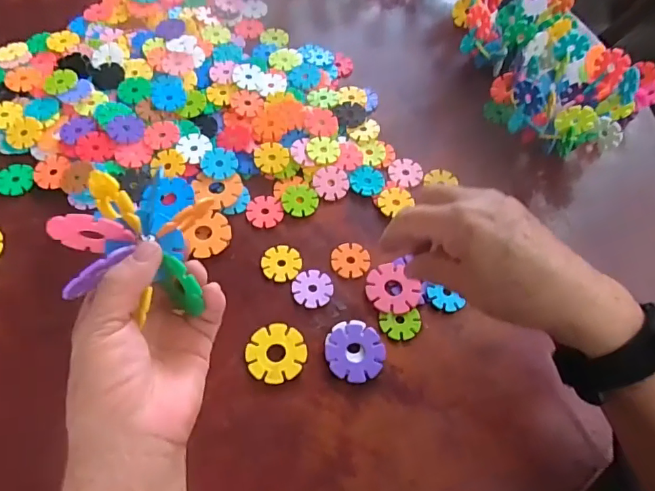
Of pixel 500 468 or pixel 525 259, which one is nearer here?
pixel 525 259

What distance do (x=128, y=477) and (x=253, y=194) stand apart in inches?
10.12

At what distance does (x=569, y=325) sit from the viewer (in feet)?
0.84

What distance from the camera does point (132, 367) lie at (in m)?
0.25

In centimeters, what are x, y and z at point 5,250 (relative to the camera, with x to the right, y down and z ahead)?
(-25.5, 0.4, 39.4)

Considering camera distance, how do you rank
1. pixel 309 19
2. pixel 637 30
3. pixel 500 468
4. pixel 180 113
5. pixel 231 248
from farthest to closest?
pixel 637 30, pixel 309 19, pixel 180 113, pixel 231 248, pixel 500 468

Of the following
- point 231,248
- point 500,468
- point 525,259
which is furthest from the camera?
point 231,248

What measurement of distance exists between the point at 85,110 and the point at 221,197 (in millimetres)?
161

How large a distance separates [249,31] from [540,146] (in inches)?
12.79

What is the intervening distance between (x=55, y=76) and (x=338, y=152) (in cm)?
27.8

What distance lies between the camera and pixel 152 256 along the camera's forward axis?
0.26m

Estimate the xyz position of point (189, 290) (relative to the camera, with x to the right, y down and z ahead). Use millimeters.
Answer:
(-78, 25, 282)

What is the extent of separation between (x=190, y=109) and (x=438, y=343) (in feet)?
1.00

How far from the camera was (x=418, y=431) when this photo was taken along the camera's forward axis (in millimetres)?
342

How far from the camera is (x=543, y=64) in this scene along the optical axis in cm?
47.9

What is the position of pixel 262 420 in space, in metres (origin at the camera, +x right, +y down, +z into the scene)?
(-0.045, 0.119, 0.342)

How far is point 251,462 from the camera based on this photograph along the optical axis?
32.7 centimetres

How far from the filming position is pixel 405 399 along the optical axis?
0.35 m

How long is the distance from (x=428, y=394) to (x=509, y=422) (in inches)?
2.31

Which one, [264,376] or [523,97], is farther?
[523,97]

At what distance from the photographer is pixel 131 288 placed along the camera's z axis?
253 mm

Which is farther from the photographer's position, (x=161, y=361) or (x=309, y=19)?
(x=309, y=19)

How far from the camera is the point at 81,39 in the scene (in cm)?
50.1
